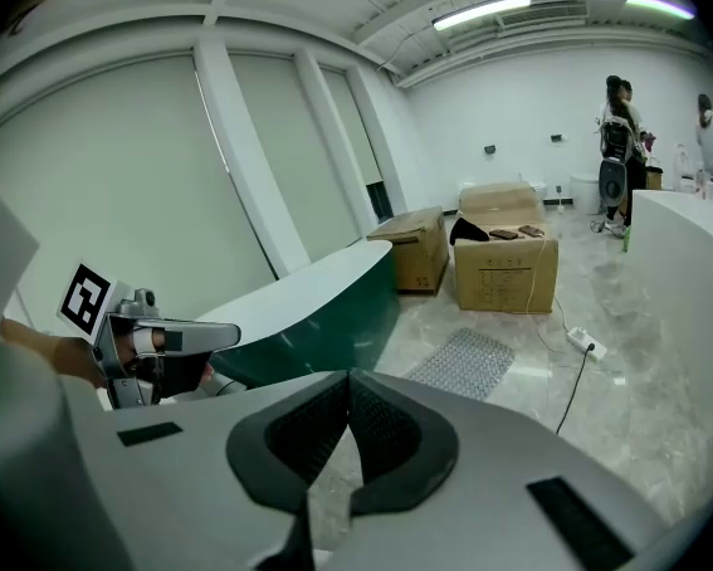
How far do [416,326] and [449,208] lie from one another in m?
2.856

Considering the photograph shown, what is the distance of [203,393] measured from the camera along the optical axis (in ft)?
2.522

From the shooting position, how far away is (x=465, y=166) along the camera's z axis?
2.561 metres

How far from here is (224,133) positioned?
0.821m

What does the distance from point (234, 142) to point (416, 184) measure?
7.693 ft

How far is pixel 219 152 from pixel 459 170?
10.893 ft

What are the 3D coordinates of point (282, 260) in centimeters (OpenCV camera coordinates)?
(-48.5, -15.8, 118.8)

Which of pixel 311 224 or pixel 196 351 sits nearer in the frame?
pixel 196 351

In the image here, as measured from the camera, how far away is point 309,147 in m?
1.388

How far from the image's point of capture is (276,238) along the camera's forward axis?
44.83 inches

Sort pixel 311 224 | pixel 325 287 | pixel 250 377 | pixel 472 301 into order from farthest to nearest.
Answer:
pixel 311 224, pixel 472 301, pixel 325 287, pixel 250 377

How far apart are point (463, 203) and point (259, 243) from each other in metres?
1.482

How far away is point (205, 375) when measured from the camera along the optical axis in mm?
178

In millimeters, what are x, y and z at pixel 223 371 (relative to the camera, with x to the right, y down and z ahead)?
(-447, 297, 537)

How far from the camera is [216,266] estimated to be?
3.507ft

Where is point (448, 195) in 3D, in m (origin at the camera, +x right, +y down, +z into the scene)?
(1.638, -1.575, 2.994)

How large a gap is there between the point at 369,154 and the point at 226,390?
8.565 ft

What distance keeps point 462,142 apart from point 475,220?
243.6 cm

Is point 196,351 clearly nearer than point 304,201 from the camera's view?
Yes

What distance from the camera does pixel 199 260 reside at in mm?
985

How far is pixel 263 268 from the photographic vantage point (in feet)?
4.300

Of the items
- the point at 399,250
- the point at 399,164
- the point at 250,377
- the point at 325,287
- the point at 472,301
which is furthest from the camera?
the point at 399,164

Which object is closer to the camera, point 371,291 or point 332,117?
point 371,291
